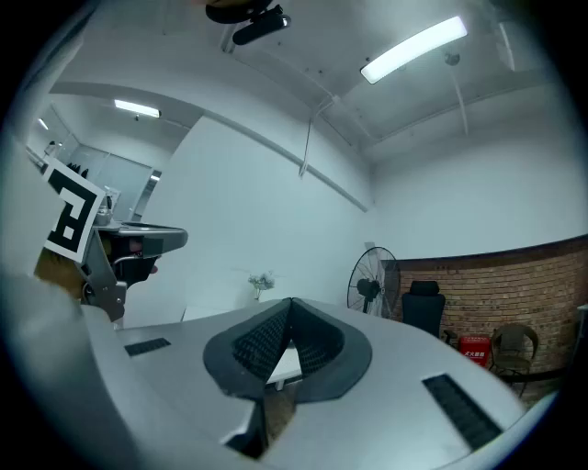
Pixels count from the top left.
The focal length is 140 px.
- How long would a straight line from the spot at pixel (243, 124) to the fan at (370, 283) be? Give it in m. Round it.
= 1.8
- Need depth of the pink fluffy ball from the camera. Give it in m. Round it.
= not in the image
